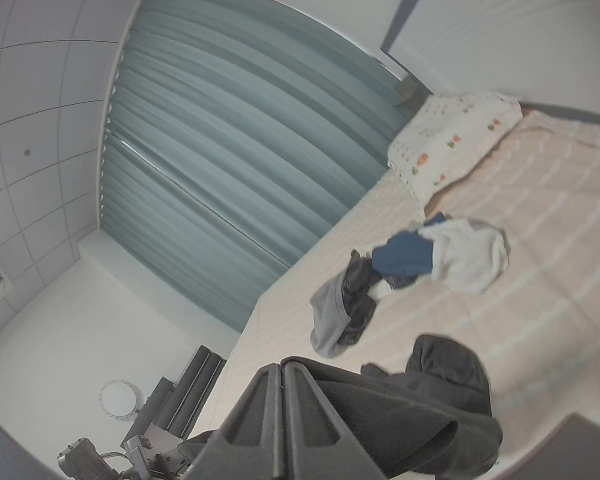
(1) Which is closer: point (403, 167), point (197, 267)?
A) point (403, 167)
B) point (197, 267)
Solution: A)
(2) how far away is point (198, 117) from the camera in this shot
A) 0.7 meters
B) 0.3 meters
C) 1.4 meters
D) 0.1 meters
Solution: C)
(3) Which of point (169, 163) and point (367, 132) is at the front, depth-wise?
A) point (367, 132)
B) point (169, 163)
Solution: A)
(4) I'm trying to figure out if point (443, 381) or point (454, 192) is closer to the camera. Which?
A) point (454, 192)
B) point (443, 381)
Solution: B)
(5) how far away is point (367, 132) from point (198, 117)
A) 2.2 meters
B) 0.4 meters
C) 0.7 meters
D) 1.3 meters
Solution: D)
